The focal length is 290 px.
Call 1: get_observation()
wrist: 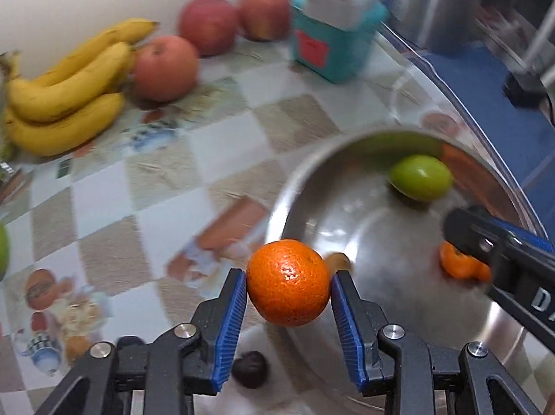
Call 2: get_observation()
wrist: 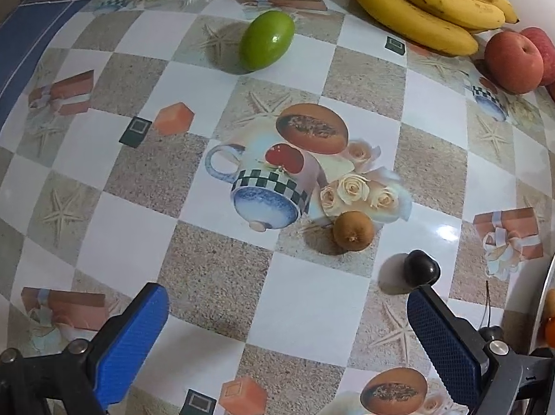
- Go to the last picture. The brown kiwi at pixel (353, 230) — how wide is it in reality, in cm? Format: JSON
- {"estimate_cm": 2.7}
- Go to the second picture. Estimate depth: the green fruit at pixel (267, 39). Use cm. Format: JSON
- {"estimate_cm": 19.1}
